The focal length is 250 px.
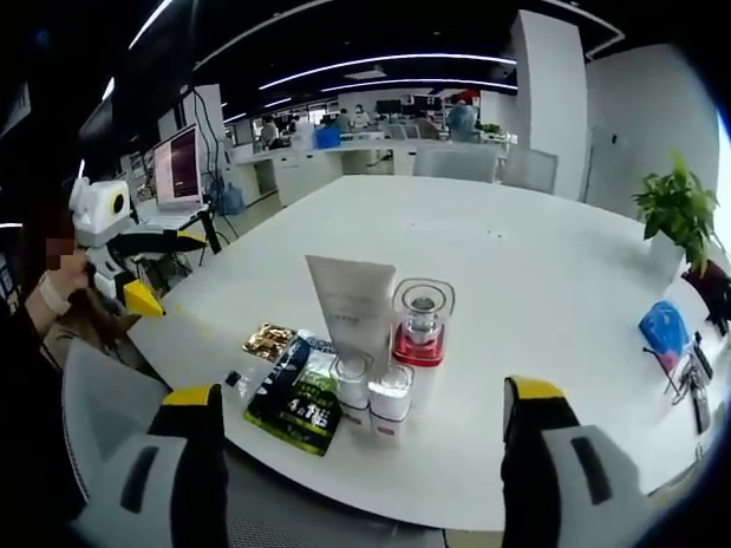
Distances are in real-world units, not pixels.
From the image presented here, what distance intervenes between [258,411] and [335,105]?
247.93 inches

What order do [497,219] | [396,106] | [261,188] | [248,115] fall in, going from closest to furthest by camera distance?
[497,219], [261,188], [396,106], [248,115]

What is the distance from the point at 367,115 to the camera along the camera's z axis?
4.865 m

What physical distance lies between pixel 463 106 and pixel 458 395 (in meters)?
4.018

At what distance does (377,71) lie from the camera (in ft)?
13.630

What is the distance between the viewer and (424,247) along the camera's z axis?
52.9 centimetres

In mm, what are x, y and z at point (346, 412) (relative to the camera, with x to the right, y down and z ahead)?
(-16, 119, 189)

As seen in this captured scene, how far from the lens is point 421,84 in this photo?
4276mm

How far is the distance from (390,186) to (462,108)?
126.06 inches

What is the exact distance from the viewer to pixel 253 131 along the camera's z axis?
469.8 centimetres

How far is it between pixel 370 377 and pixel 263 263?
17.85 inches

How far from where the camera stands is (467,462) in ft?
0.586

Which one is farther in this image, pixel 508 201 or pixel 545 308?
pixel 508 201

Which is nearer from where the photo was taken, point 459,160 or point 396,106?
point 459,160

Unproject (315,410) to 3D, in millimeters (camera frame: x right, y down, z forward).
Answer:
(-56, 154, 246)

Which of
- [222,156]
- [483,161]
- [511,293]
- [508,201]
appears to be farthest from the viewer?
[222,156]

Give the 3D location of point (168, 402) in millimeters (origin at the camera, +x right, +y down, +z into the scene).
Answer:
(-78, 51, 65)

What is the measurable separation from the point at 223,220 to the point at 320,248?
3.196m

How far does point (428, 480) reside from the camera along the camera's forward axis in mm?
171

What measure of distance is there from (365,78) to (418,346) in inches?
244.71

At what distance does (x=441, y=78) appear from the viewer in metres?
4.015

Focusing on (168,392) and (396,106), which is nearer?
(168,392)

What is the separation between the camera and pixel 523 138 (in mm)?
1932
